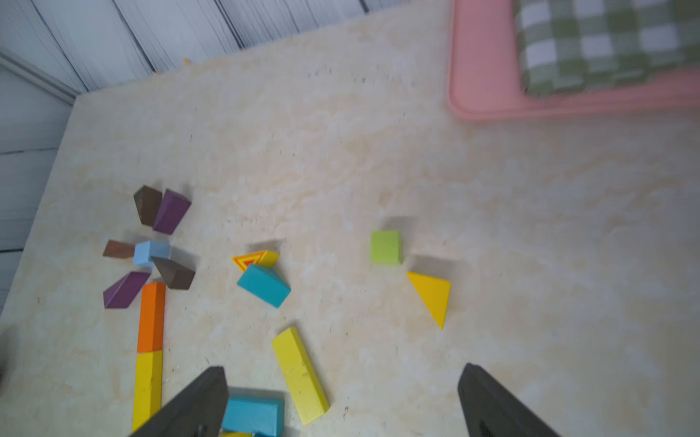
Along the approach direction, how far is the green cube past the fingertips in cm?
15.3cm.

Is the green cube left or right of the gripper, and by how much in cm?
3.9cm right.

